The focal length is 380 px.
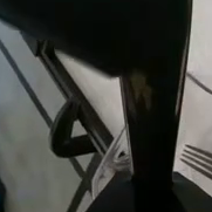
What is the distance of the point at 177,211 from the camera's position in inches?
3.11

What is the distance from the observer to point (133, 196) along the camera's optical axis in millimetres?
87

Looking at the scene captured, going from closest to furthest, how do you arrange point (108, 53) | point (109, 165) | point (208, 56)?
point (108, 53)
point (208, 56)
point (109, 165)

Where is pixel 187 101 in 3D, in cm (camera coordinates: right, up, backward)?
(8.8, 0.5, -40.7)

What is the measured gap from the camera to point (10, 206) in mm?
3290

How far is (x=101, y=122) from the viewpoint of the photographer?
0.521 meters

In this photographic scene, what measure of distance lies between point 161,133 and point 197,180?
0.347 m

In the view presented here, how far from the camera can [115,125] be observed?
1.638ft

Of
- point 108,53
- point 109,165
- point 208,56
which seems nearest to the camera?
point 108,53

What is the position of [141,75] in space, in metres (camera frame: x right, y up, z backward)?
(0.007, 0.006, -0.077)

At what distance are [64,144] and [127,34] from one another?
45.9cm

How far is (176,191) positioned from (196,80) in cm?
31.7

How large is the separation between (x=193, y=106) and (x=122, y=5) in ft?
1.112

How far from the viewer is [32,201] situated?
2.816m

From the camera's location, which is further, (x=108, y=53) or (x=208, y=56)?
(x=208, y=56)

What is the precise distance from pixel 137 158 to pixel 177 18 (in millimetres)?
31

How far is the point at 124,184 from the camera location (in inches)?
3.71

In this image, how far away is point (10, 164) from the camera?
10.186ft

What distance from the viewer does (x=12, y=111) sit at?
2.916 meters

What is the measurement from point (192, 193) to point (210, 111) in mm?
306

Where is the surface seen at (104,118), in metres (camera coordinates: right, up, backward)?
(-0.001, -0.018, -0.518)
